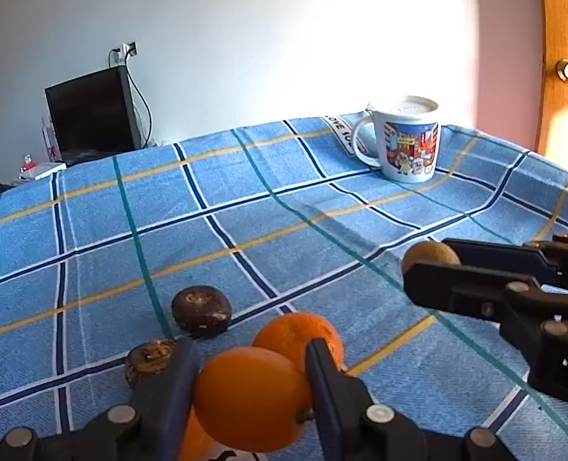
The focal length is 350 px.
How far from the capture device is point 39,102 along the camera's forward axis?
2.021m

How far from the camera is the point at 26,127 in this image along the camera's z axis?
227.3cm

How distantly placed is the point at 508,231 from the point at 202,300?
30.6cm

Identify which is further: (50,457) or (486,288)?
(486,288)

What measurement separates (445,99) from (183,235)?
3.332 ft

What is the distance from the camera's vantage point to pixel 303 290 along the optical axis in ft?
0.817

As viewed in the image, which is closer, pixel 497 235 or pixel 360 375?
pixel 360 375

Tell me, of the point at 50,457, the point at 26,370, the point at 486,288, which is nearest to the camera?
the point at 50,457

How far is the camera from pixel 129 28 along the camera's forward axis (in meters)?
1.393

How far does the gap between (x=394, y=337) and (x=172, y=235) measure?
22.5 centimetres

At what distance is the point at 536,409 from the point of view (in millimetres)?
138

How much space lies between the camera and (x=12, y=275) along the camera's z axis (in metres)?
0.268

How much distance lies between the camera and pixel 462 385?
0.165 metres

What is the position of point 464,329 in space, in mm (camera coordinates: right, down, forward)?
(118, 61, 199)

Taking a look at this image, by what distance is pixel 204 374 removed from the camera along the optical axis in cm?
10.3

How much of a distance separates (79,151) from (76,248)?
176.7cm

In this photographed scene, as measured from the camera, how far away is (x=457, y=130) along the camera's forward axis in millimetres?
467

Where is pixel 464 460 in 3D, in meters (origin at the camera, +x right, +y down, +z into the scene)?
(0.044, 0.052, 0.061)

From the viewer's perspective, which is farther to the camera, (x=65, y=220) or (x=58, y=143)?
(x=58, y=143)

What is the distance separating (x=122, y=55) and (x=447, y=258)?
1787mm

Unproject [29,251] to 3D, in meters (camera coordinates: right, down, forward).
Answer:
(-0.259, 0.016, 0.290)

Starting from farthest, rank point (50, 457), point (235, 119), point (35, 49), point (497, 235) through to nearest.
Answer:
point (35, 49)
point (235, 119)
point (497, 235)
point (50, 457)

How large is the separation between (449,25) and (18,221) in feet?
3.857
